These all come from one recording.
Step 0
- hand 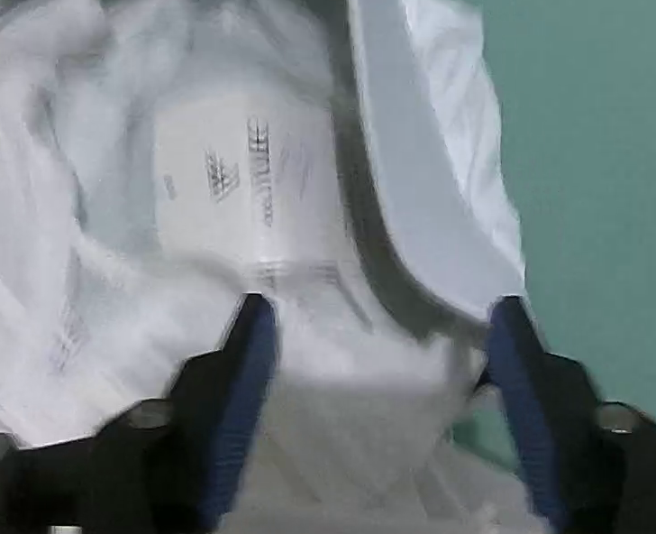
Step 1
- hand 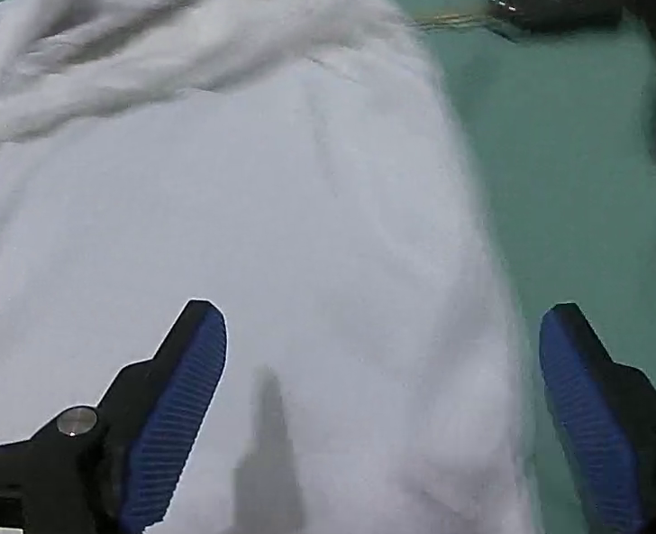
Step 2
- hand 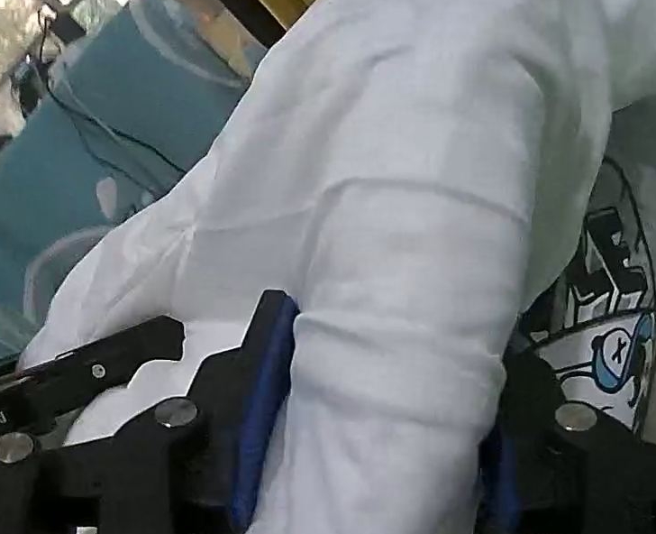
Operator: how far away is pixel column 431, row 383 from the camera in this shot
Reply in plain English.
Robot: Its depth is about 82 mm.
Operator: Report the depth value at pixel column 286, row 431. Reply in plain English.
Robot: Depth: 88 mm.
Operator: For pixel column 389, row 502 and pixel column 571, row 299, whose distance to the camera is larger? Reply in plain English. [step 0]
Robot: Pixel column 571, row 299 is the more distant one.
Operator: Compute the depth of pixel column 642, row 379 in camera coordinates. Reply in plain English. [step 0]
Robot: Roughly 240 mm from the viewpoint.
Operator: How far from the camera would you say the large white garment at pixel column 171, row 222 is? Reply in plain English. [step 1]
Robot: The depth is 193 mm.
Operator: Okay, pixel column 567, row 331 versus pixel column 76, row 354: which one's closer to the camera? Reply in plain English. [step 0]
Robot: The closer one is pixel column 76, row 354.
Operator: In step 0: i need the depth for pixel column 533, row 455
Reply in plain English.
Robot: I'd estimate 80 mm.
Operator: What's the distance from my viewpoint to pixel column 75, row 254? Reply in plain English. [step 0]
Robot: It's roughly 222 mm from the lens.
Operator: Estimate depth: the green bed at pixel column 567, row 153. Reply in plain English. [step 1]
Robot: It's 175 mm away.
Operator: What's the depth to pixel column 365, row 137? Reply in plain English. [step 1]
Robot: Around 190 mm.
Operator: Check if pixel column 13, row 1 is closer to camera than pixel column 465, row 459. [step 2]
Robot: No
